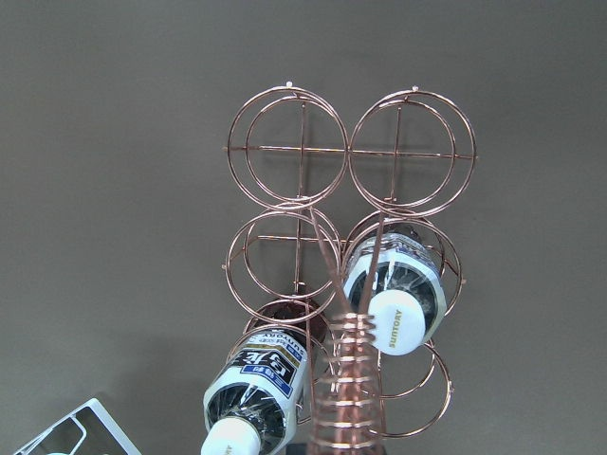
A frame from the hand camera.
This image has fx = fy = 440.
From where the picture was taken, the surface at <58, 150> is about 17.5 in away.
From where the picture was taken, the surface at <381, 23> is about 16.0 in away.
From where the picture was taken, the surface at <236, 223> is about 17.5 in away.
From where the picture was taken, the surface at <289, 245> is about 17.4 in away.
